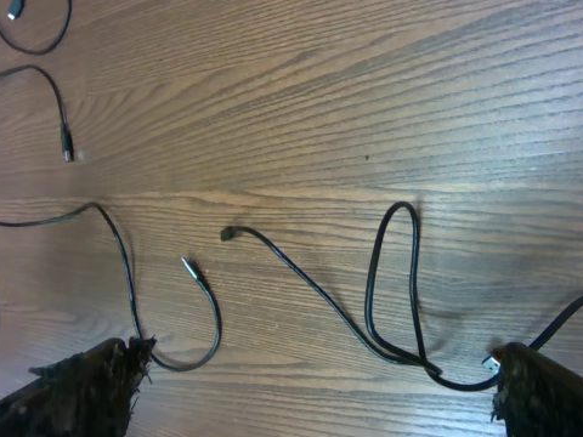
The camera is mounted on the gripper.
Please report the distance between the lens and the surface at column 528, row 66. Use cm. 25.4
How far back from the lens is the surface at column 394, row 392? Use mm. 326
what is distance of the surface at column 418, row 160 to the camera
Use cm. 29.9
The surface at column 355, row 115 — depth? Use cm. 32.3
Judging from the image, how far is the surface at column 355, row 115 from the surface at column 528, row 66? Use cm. 13.0
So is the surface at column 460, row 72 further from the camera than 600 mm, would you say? no
